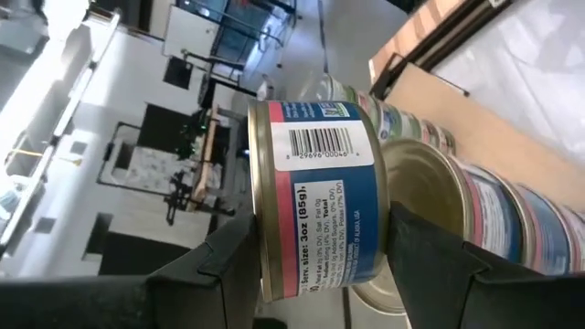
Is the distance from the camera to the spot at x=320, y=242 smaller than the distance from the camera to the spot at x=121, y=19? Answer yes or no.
yes
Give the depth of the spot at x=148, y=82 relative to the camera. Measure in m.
3.93 m
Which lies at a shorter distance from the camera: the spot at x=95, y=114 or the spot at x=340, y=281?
the spot at x=340, y=281
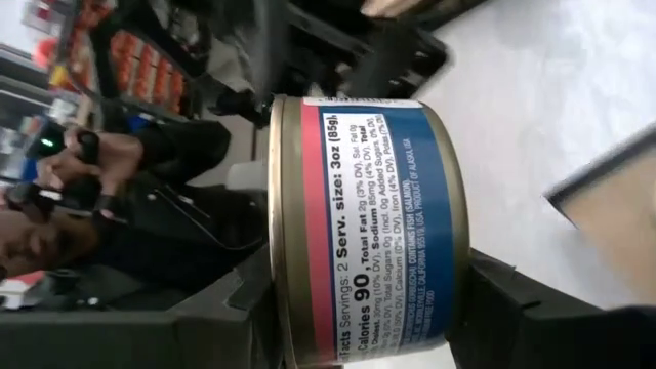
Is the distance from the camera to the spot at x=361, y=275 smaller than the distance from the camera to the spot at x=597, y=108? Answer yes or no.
yes
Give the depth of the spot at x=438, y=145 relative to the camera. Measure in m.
0.08 m
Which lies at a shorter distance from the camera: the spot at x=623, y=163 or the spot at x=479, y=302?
the spot at x=479, y=302
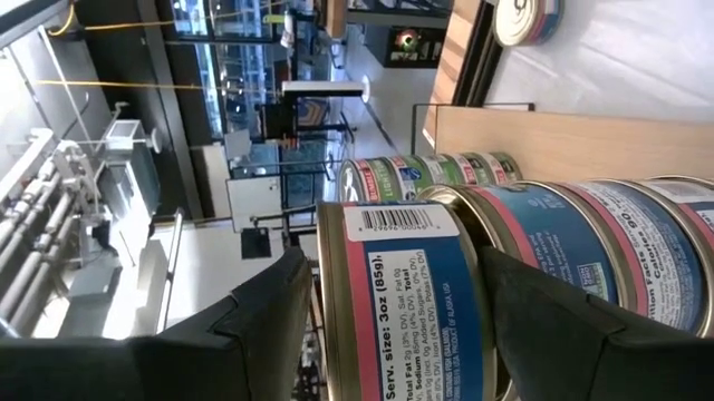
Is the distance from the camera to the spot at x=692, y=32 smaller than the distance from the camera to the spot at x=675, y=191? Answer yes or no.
no
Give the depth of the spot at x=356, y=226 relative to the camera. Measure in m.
0.10 m
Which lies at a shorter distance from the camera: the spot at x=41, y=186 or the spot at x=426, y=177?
the spot at x=426, y=177
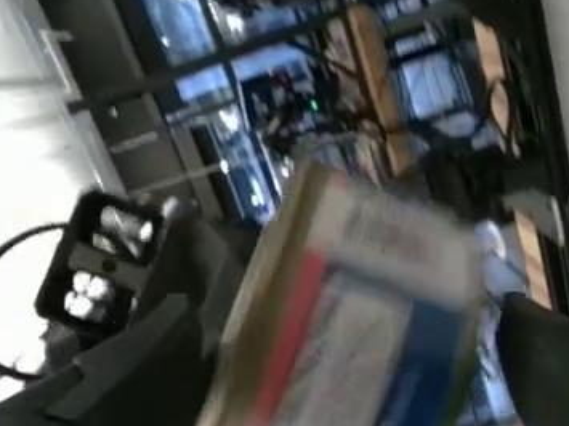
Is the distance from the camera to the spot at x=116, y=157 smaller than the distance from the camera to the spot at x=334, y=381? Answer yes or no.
no
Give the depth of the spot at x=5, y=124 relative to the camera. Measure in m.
3.52 m
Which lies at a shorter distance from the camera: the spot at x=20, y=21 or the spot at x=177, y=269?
the spot at x=177, y=269
